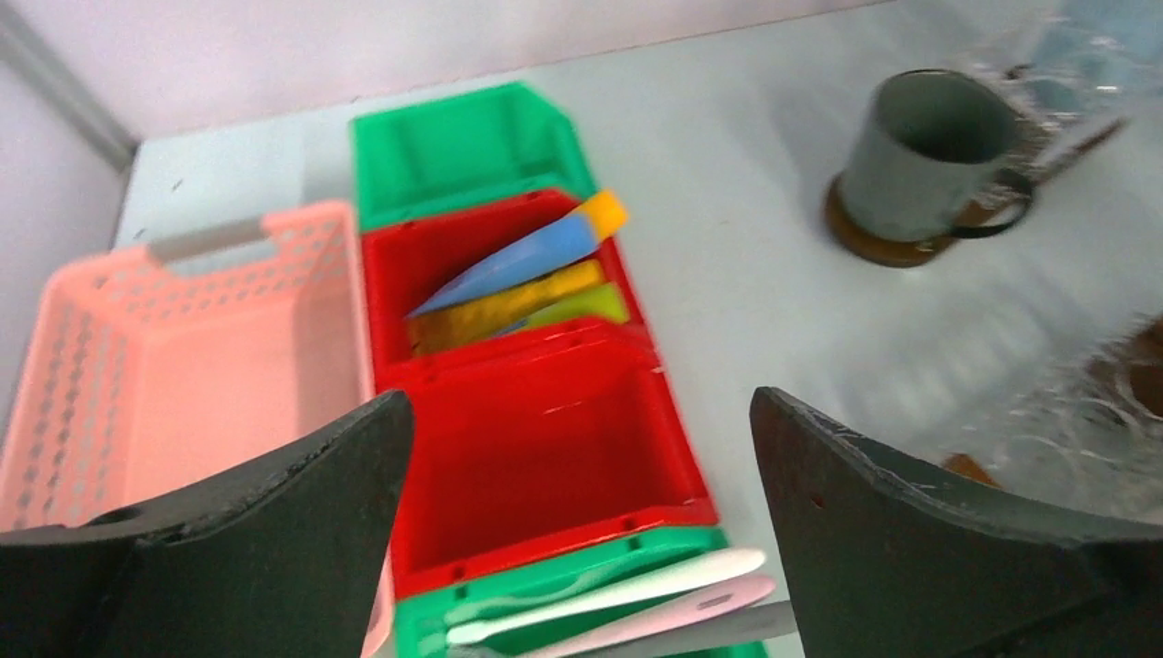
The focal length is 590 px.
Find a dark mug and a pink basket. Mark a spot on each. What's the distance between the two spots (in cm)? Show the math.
Dark mug: at (938, 140), depth ~ 42.4 cm
Pink basket: at (199, 357), depth ~ 45.1 cm
Difference across the image ~ 57.6 cm
Depth difference = 45.1 - 42.4 = 2.7 cm
Straight-line distance = sqrt(difference across the image**2 + depth difference**2) = sqrt(57.6**2 + 2.7**2) = 57.7 cm
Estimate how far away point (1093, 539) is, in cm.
4.9
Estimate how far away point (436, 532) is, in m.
0.374
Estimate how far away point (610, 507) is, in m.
0.377
